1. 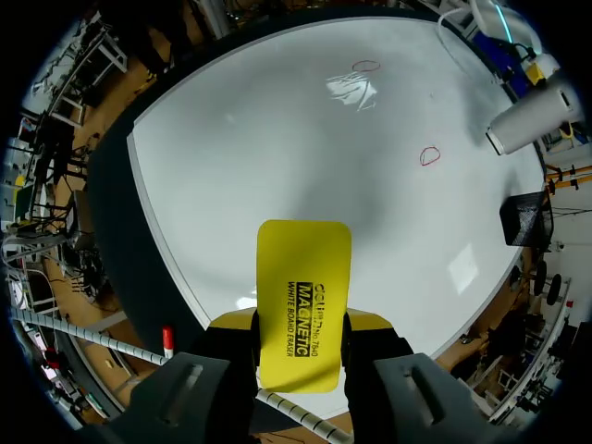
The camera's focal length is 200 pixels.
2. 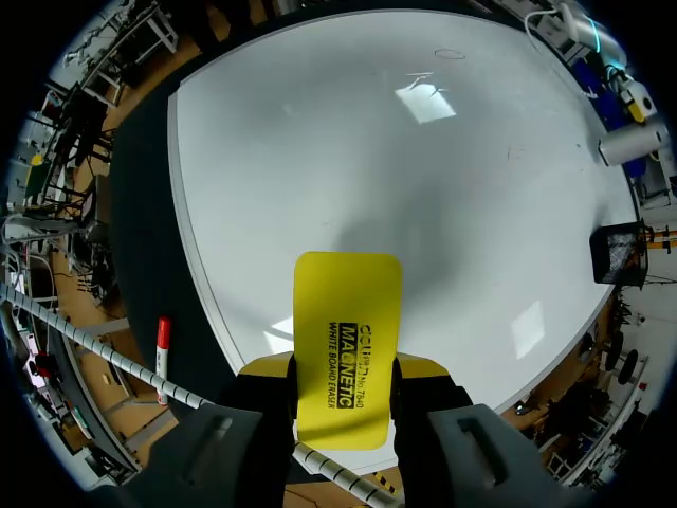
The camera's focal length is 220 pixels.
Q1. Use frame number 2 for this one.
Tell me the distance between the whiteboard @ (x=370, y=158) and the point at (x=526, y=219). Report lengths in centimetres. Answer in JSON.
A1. {"result_cm": 17.0}

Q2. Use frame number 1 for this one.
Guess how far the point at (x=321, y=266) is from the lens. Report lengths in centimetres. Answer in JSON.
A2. {"result_cm": 9.0}

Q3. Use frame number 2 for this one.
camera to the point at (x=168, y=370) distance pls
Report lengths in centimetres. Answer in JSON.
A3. {"result_cm": 18.3}

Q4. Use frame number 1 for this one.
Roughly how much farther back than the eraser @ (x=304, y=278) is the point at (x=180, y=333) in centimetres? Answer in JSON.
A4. {"result_cm": 11.5}

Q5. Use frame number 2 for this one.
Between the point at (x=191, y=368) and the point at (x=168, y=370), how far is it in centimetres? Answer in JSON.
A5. {"result_cm": 4.9}

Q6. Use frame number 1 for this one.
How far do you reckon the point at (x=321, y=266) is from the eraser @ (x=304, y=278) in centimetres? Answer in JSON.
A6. {"result_cm": 1.0}

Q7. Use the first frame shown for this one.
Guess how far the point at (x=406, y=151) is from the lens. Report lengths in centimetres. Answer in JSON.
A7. {"result_cm": 20.2}

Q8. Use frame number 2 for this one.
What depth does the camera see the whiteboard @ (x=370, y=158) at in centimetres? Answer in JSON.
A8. {"result_cm": 17.6}

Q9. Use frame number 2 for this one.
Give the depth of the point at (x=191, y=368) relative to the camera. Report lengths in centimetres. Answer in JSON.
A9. {"result_cm": 18.2}

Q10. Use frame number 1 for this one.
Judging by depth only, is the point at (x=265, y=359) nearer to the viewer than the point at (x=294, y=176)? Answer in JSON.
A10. {"result": true}

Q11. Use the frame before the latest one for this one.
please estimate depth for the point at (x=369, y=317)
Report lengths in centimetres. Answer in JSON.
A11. {"result_cm": 8.4}

